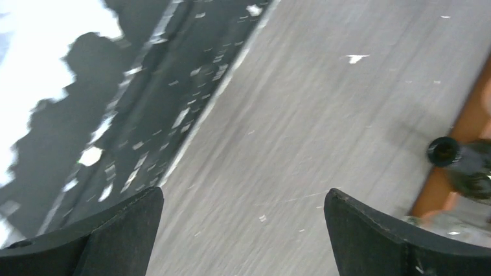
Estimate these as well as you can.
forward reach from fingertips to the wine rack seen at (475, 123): 16.8 centimeters
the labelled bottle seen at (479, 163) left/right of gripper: right
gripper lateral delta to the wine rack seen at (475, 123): right 28.4 centimeters
